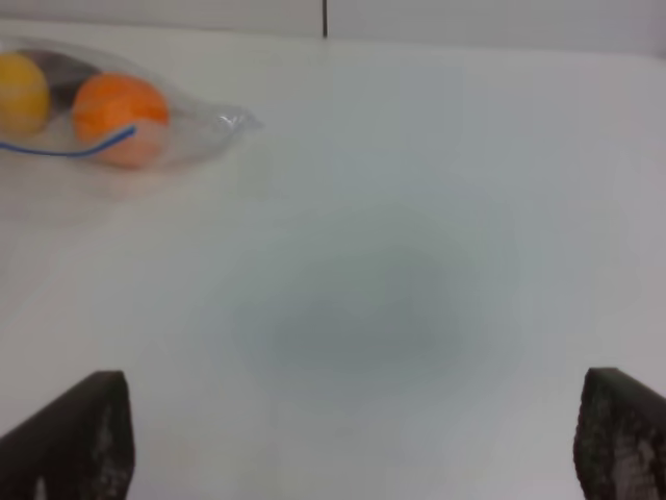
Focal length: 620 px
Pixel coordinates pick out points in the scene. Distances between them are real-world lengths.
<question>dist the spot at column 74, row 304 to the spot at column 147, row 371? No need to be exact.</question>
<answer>8cm</answer>
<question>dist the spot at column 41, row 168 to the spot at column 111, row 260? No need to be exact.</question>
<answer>13cm</answer>
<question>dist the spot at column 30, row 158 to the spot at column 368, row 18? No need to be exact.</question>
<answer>32cm</answer>
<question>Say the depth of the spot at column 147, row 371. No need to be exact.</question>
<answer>38cm</answer>
